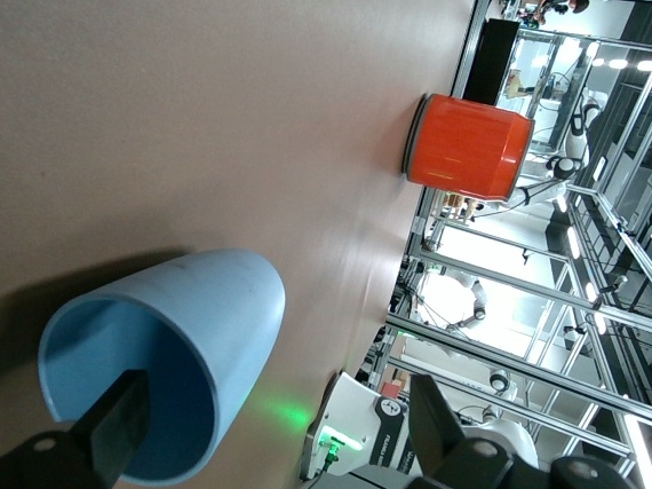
### Fingertips: closer than 30 mm to the small light-blue cup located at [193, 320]? Reply YES or NO.
NO

